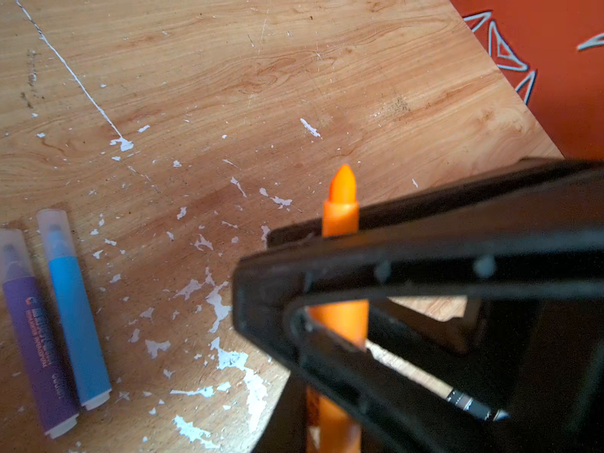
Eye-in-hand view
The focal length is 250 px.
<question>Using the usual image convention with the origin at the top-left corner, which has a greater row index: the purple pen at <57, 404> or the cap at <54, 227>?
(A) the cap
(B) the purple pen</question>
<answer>B</answer>
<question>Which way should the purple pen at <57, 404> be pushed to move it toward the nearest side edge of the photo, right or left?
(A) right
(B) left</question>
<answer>B</answer>
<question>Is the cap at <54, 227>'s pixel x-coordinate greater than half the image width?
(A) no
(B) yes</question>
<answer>A</answer>
